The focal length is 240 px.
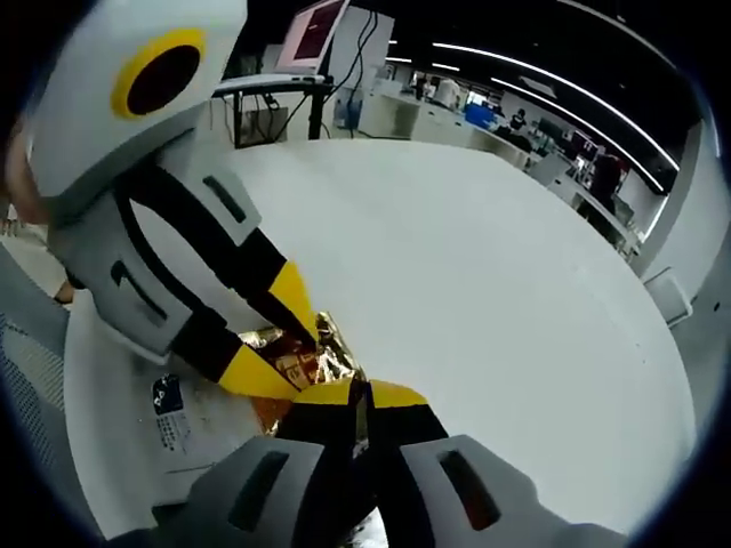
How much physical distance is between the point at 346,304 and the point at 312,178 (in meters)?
0.202

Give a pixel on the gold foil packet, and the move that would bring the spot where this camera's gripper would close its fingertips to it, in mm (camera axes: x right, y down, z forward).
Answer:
[331,356], offset (-29, -8, 5)

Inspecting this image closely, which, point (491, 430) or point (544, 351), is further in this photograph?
point (544, 351)

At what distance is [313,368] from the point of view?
12.6cm

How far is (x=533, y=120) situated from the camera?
3.215 meters

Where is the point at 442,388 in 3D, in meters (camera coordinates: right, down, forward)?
(0.049, 0.070, 0.130)

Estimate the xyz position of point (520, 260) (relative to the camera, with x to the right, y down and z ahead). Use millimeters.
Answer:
(192, -17, 249)

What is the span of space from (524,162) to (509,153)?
0.623ft

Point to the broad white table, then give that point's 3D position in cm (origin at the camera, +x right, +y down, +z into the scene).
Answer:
[491,285], at (12.2, 1.1, 20.5)

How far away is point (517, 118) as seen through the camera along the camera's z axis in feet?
11.389

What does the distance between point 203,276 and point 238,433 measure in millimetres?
117

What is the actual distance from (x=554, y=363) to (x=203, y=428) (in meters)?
0.259

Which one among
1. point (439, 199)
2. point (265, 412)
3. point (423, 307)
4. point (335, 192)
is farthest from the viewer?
point (439, 199)

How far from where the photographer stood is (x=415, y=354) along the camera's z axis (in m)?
0.145

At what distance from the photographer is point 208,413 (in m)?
0.093

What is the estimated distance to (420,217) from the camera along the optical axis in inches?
10.51

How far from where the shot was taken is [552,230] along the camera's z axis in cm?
36.2

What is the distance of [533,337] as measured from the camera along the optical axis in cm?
16.9

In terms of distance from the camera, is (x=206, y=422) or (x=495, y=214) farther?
(x=495, y=214)
